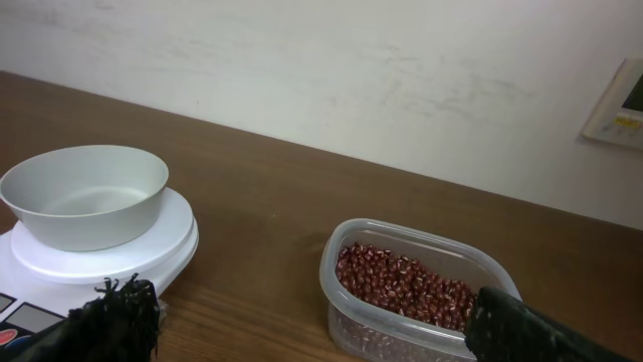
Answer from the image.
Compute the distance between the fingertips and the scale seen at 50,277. 10.1 inches
